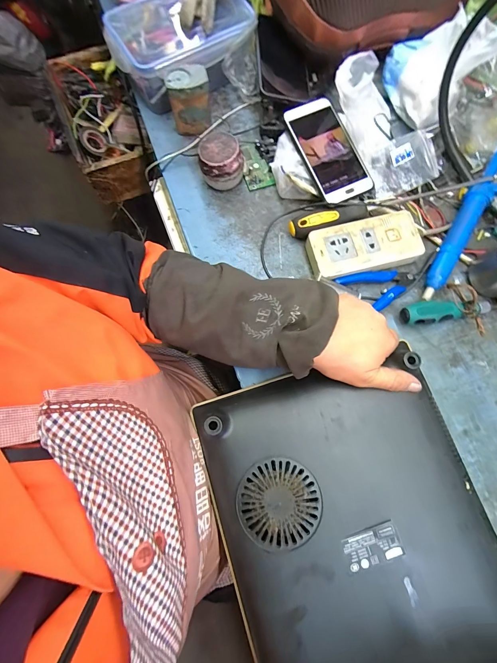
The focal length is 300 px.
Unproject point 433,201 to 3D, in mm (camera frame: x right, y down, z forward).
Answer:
(285, -201, 460)

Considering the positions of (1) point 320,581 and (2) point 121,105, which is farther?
(2) point 121,105

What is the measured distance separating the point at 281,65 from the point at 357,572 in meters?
0.69

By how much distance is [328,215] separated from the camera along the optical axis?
41.4cm

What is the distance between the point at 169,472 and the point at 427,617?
29.0 centimetres

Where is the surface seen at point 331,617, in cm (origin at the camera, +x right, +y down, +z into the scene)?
(8.0, 27.6, 28.8)

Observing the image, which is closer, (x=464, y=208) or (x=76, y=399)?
(x=76, y=399)

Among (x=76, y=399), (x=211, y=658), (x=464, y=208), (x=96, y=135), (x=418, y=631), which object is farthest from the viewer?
(x=211, y=658)

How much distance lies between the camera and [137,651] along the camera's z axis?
0.526 ft

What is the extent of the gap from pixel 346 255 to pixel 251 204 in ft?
0.55

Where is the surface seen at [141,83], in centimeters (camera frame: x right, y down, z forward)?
(-15.9, -36.8, 44.2)

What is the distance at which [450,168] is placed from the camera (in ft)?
1.50

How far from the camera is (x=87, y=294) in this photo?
0.28 metres

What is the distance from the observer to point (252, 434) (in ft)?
1.09

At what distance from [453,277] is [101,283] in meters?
0.47

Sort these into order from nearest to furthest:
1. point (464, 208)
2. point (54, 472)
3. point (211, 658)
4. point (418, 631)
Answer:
point (54, 472) < point (418, 631) < point (464, 208) < point (211, 658)

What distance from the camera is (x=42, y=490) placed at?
180 millimetres

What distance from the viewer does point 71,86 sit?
0.60m

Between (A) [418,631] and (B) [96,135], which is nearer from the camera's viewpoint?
(A) [418,631]

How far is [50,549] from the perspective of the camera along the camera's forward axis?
0.17 m

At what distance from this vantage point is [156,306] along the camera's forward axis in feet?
1.12

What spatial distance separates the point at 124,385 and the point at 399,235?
0.39 m

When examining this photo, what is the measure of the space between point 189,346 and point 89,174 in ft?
1.47
